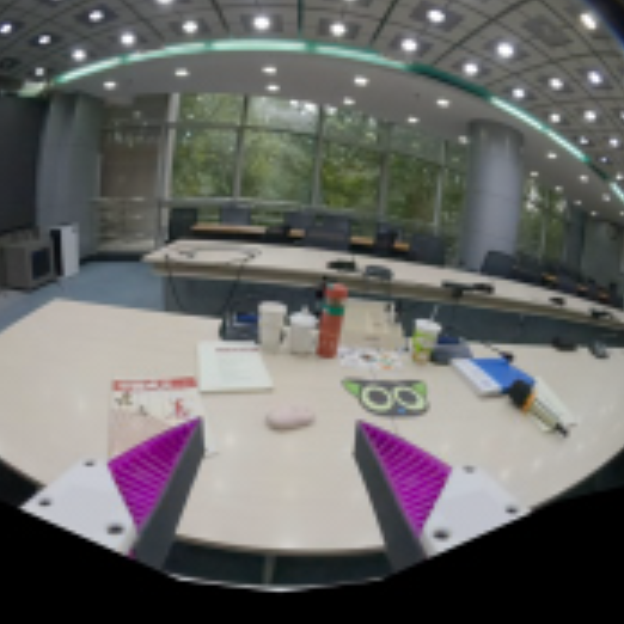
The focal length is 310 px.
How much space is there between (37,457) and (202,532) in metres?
0.357

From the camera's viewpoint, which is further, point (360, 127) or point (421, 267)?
point (360, 127)

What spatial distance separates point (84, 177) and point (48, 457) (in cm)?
542.9

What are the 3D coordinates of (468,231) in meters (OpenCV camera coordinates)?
(2.375, -1.189, 4.200)

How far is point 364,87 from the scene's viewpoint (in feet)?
11.605

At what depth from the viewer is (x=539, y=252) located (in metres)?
5.611

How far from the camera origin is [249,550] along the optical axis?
36.3 centimetres

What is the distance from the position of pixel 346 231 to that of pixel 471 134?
3002 millimetres

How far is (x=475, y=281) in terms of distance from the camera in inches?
98.52

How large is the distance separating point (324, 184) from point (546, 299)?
4.138 m

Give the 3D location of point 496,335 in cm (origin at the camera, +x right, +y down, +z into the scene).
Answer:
(196.8, 24.8, 289.9)

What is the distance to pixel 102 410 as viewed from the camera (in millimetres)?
551

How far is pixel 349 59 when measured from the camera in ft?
9.012

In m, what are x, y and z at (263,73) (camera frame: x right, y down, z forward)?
(-0.567, -3.260, 3.329)

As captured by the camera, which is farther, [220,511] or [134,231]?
[134,231]

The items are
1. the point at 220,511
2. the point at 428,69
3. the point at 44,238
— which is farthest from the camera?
the point at 44,238

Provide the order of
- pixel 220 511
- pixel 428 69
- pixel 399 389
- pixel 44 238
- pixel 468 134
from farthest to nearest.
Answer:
pixel 468 134 → pixel 44 238 → pixel 428 69 → pixel 399 389 → pixel 220 511

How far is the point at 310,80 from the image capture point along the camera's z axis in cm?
349.6

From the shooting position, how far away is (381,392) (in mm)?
812

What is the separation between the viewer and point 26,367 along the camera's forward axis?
1.923 feet

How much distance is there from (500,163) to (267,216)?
401.5 cm

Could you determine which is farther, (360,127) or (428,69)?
(360,127)

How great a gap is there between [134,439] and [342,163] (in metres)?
5.587
